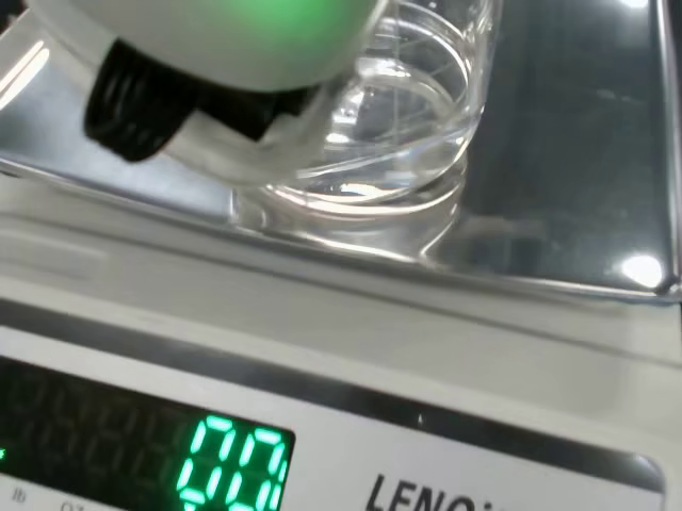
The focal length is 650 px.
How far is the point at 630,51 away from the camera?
0.185m

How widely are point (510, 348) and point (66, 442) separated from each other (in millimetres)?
98

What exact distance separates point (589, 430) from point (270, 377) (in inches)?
2.72

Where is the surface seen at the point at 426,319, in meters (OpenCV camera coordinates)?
(0.020, 0.015, 0.154)

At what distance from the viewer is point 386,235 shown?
16.1 cm

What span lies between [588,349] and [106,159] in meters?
0.130

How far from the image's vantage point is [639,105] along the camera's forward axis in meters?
0.174

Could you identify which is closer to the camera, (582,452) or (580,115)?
(582,452)

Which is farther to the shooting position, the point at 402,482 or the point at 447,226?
the point at 447,226

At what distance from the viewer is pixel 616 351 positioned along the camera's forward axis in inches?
5.88

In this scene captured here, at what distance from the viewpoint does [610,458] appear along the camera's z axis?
13.7cm

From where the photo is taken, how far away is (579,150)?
16.7 cm

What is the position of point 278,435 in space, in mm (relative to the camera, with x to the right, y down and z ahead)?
(-14, 38, 139)

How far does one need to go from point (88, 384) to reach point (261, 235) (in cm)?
5.2

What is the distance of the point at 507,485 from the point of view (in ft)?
0.445

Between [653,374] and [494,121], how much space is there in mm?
74

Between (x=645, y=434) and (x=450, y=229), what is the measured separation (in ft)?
0.203

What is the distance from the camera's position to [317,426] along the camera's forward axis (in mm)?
140

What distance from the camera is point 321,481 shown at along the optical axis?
13.5 cm

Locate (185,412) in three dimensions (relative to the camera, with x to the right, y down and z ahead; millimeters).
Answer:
(-34, 34, 141)

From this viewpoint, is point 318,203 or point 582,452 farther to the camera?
point 318,203
